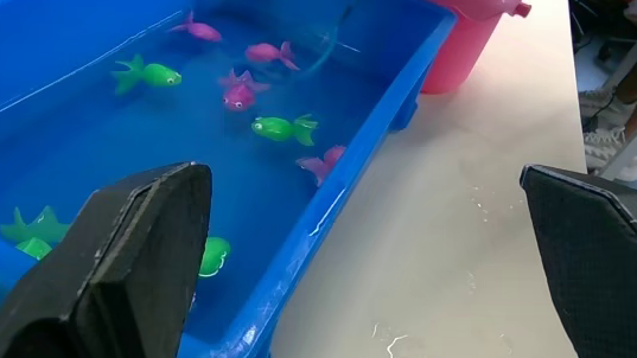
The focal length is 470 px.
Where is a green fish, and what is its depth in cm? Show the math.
Location: (159, 76)
Edge pixels: (114, 76), (168, 67)
Size in pixels = sqrt((168 - 114)^2 + (76 - 67)^2) = 55 px
True size ≈ 3.3 cm
Depth = focal length * true size / size in pixels = 470 * 3.3 / 55 = 28.2 cm
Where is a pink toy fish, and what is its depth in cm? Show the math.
Location: (262, 52)
Edge pixels: (249, 47), (293, 56)
Size in pixels = sqrt((293 - 249)^2 + (56 - 47)^2) = 45 px
True size ≈ 3.3 cm
Depth = focal length * true size / size in pixels = 470 * 3.3 / 45 = 34.5 cm
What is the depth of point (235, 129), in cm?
28.7
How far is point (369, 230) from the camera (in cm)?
27.5
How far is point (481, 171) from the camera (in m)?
0.341
